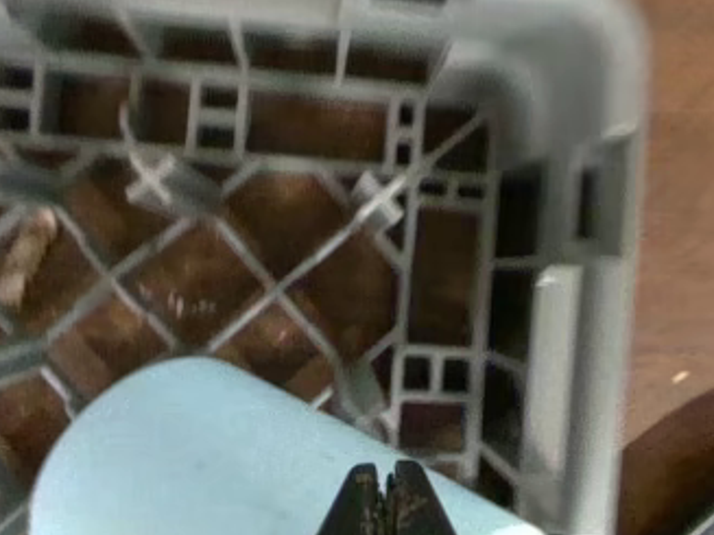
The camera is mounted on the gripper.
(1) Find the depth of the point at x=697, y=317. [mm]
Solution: about 268 mm
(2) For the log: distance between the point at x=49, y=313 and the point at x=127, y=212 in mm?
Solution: about 44 mm
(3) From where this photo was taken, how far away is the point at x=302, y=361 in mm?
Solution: about 251 mm
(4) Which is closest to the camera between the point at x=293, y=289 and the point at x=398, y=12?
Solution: the point at x=398, y=12
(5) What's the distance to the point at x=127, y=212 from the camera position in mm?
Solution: about 250 mm
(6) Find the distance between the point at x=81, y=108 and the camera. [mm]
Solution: about 250 mm
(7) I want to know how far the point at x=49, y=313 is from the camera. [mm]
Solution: about 250 mm
